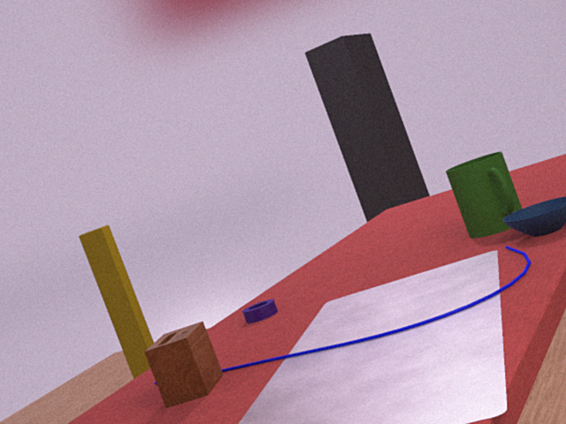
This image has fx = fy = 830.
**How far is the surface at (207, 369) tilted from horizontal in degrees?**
90

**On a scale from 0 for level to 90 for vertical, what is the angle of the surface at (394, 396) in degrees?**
0

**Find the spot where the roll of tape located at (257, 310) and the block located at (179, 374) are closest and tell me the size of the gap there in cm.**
26.1

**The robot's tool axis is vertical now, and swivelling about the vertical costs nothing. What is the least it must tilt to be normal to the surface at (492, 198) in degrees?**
90

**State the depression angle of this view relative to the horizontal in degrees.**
4

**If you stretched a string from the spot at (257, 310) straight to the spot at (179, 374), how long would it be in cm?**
33.7

